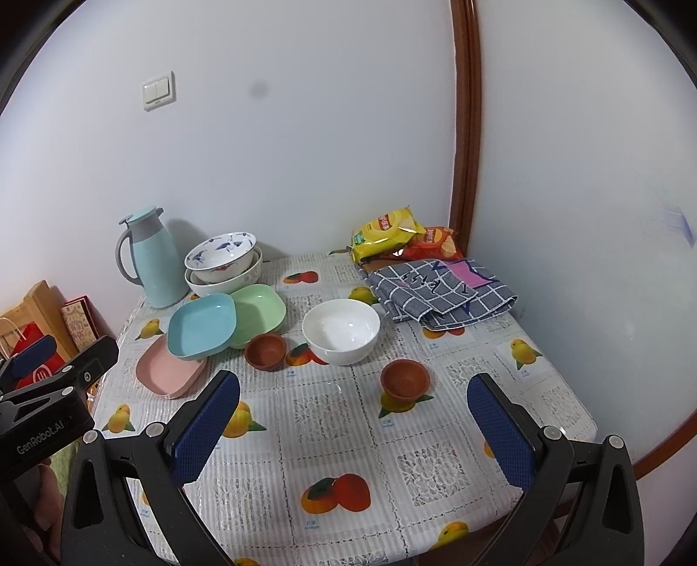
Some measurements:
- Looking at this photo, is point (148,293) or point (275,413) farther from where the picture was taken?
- point (148,293)
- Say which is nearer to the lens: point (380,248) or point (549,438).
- point (549,438)
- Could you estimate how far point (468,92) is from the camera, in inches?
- about 20.8 inches
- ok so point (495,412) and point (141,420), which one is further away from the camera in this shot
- point (141,420)
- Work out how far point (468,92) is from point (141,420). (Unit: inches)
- about 41.1 inches
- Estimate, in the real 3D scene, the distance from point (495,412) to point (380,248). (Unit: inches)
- about 22.3 inches
